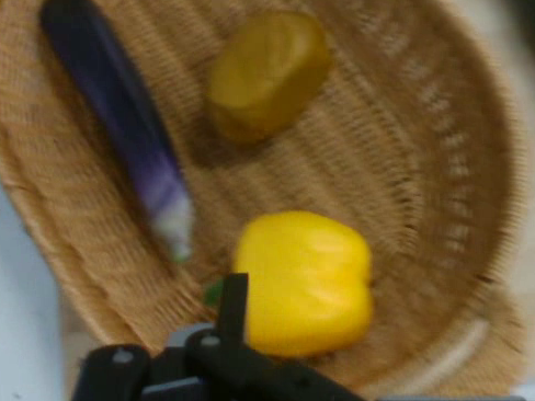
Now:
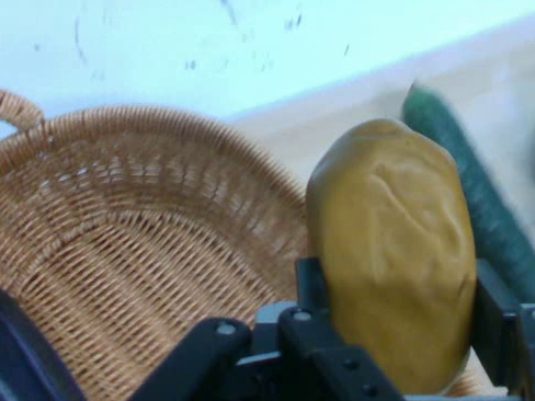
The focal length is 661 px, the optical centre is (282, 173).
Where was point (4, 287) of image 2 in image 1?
[97, 4]
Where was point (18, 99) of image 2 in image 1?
out of view
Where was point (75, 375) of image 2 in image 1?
[147, 88]
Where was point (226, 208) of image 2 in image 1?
out of view
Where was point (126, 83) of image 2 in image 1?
out of view
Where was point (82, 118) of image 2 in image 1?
out of view
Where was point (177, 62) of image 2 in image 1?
out of view
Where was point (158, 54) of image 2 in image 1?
out of view
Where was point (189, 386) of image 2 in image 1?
on the gripper
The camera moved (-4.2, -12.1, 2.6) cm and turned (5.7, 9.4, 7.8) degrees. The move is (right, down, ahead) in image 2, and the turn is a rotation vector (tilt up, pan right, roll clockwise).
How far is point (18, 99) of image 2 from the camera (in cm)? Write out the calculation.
Match in image 1: out of view, so can't triangulate
Depth by eye ≈ 38.4 cm
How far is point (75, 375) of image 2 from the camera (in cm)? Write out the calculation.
Match in image 1: (147, 88)
Lens distortion: small
Without the rotation = (147, 88) rotated by (-5.7, -9.4, -7.8) degrees = (24, 179)
Disparity in y = 179 - 375 = -196 px
Pixels from centre = 179 - 173 = 6 px
Depth = (focal length × move down - pixels from centre × move ahead) / disparity = (661 × (-12.1) - 6 × 2.6) / (-196) = (-7998.1 - 15.6) / (-196) = -8013.7 / (-196) = 40.9 cm
